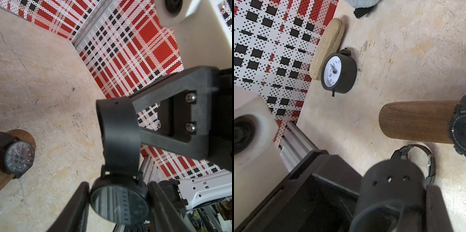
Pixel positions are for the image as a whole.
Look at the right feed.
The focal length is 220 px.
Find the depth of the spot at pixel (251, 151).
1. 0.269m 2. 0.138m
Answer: 2
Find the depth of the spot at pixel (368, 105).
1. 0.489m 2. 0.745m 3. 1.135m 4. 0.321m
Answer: 1
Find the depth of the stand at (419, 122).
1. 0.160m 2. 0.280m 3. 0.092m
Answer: 2
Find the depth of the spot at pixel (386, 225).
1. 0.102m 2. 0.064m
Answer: 1
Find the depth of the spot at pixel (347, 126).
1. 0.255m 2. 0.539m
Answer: 2
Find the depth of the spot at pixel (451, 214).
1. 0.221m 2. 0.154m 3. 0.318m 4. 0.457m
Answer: 3
